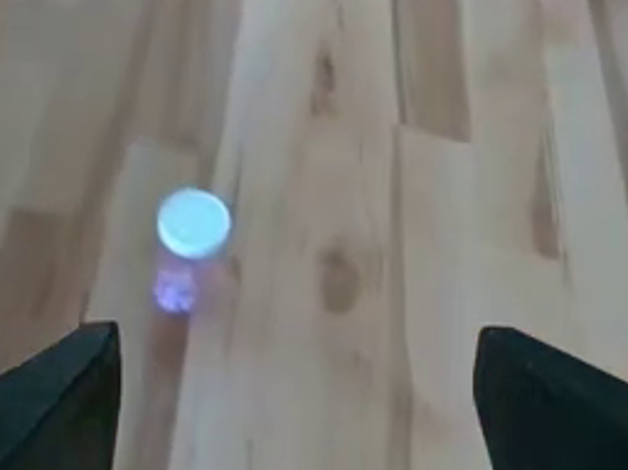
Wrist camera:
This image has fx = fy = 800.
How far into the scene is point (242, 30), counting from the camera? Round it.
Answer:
44 centimeters
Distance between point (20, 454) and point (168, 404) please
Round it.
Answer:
27 centimeters
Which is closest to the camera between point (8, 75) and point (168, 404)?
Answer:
Point (168, 404)
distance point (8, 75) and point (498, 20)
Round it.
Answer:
30 centimeters
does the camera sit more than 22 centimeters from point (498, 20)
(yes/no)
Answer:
Yes
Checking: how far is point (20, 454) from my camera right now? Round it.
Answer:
7 centimeters
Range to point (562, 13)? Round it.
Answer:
52 centimeters
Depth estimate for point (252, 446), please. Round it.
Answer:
33 centimeters
